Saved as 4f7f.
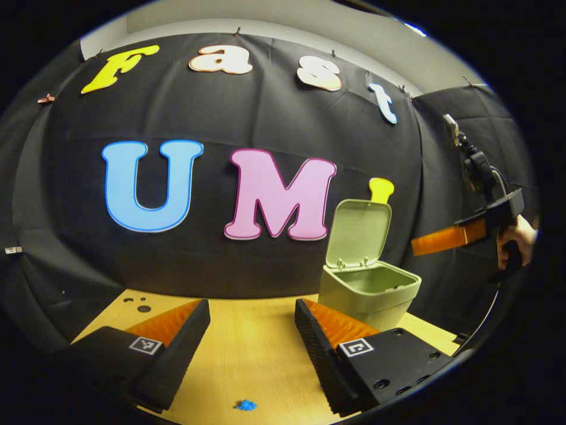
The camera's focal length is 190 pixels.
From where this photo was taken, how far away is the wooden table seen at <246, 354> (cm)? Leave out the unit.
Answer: 35.9
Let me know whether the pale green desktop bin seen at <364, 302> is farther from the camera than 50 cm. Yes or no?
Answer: no
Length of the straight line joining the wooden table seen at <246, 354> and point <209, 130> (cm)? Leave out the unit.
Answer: 74.3
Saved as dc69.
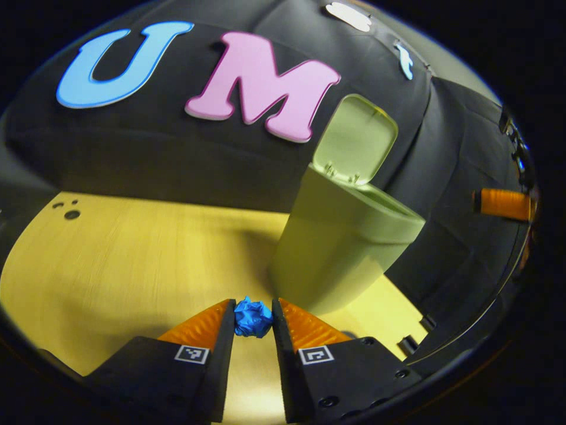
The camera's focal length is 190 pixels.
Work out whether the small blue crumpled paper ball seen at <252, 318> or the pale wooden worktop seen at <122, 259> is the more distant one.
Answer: pale wooden worktop
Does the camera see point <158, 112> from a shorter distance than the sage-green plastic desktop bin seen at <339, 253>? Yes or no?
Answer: no
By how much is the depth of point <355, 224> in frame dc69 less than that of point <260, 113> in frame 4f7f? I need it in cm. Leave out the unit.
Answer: 31.4
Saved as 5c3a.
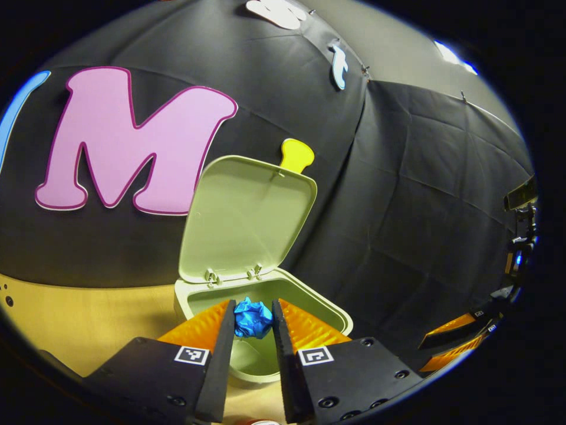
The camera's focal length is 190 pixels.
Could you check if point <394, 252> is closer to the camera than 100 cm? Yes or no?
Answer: yes
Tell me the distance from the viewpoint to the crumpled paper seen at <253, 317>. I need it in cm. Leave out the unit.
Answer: 11.4
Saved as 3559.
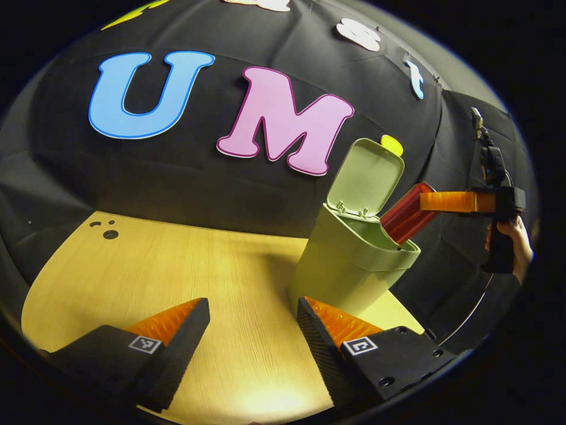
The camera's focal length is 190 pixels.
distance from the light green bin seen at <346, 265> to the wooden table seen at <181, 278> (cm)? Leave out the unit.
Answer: 38.2
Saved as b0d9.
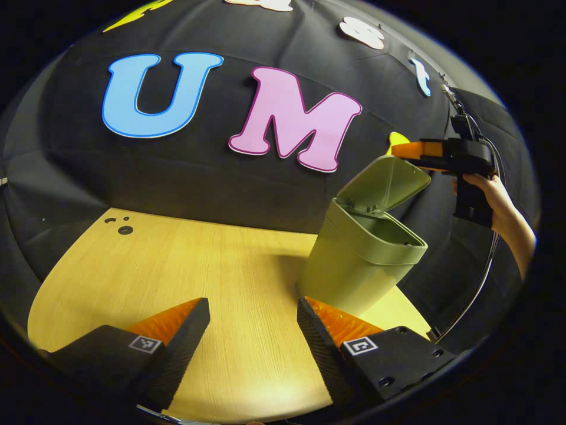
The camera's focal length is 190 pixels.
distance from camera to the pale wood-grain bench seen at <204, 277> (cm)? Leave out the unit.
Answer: 42.4
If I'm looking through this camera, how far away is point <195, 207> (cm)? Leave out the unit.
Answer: 57.7
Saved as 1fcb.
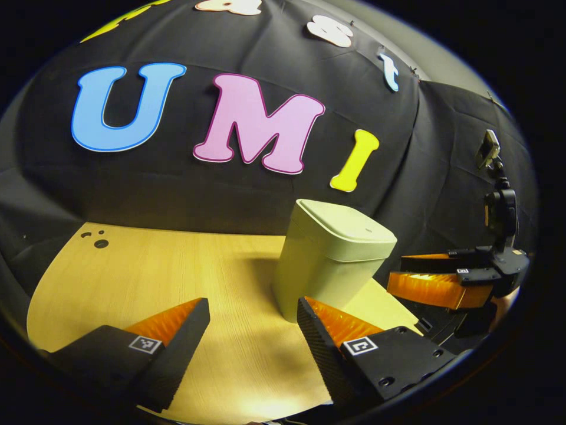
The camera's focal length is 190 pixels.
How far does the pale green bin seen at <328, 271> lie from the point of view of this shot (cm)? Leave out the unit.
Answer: 33.5
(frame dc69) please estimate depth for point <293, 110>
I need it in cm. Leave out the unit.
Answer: 44.1
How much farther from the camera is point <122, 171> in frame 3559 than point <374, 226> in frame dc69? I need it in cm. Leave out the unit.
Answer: 17.1
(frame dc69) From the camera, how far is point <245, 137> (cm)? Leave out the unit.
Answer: 44.9
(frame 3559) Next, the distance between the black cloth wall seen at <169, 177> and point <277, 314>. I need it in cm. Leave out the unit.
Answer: 51.6
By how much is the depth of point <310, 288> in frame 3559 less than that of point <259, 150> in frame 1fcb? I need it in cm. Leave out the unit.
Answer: 14.4
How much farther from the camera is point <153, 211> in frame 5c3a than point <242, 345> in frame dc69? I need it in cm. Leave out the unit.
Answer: 8.3
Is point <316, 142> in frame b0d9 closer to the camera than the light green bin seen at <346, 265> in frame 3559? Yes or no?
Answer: no
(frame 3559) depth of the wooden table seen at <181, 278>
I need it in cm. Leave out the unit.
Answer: 39.5
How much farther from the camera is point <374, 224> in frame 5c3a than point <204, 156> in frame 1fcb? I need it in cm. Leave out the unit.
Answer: 29.5
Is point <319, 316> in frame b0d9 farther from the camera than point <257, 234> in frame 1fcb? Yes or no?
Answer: no
